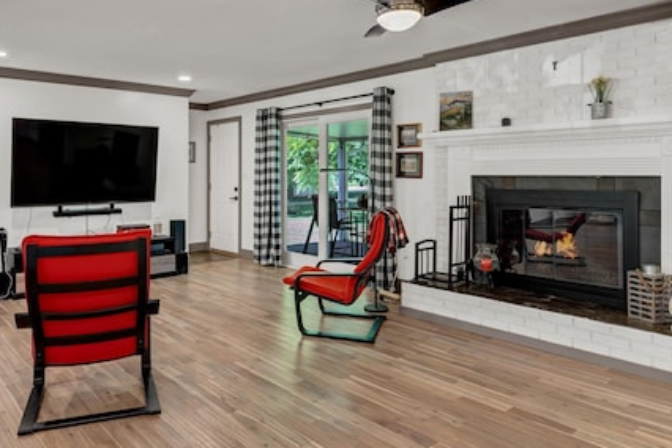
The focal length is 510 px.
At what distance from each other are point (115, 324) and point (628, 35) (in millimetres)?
4305

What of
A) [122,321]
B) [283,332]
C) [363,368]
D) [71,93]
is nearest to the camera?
[122,321]

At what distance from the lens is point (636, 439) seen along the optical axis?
9.76 ft

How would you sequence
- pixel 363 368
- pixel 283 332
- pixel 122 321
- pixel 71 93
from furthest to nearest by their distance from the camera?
pixel 71 93 → pixel 283 332 → pixel 363 368 → pixel 122 321

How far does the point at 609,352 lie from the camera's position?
3980mm

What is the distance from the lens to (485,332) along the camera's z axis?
458cm

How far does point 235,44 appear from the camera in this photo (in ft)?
15.6

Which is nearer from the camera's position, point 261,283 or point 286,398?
point 286,398

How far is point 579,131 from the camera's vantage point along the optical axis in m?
4.37

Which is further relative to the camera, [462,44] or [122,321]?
[462,44]

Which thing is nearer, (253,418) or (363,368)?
(253,418)

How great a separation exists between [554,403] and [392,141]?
11.0 ft

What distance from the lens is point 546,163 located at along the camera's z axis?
469cm

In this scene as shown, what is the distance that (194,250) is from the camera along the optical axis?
28.1 ft

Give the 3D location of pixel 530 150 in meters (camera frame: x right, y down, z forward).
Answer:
(1.70, -0.67, 4.77)

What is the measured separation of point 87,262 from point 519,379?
2849 millimetres

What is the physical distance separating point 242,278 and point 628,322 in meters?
4.20

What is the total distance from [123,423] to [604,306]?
363cm

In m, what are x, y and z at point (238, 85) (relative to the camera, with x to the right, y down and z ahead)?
(-1.36, -1.92, 6.91)

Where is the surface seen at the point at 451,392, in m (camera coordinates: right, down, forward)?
(0.70, 1.03, 3.42)

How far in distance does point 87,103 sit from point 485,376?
5415mm

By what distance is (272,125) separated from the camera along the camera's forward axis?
23.9 ft

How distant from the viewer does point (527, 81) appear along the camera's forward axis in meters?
4.77
